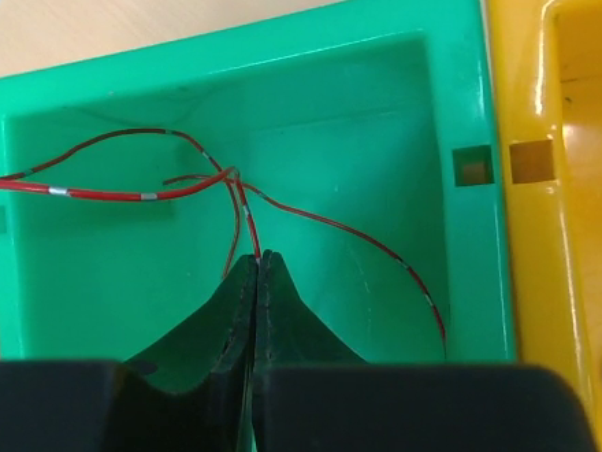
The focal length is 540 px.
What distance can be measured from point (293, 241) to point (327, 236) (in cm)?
1.2

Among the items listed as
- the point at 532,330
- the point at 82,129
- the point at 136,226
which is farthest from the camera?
the point at 136,226

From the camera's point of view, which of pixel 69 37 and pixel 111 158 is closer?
pixel 111 158

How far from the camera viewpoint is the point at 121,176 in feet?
0.54

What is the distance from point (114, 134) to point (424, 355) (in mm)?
118

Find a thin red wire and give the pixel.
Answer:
(59, 191)

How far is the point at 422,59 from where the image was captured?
0.378 feet

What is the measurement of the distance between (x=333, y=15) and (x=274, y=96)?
0.04 meters

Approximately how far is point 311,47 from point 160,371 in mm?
69

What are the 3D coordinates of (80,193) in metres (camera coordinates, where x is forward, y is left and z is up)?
(0.141, 0.059, 0.009)

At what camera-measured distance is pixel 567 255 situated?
0.314 ft

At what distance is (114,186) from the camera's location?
0.536ft

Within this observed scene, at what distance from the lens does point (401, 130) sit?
17.2 centimetres

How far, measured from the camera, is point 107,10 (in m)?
0.21

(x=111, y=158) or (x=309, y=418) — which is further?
(x=111, y=158)

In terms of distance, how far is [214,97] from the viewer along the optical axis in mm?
132

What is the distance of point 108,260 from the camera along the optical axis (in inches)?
6.34

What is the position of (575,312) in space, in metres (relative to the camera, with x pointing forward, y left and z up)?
(0.096, -0.048, -0.015)
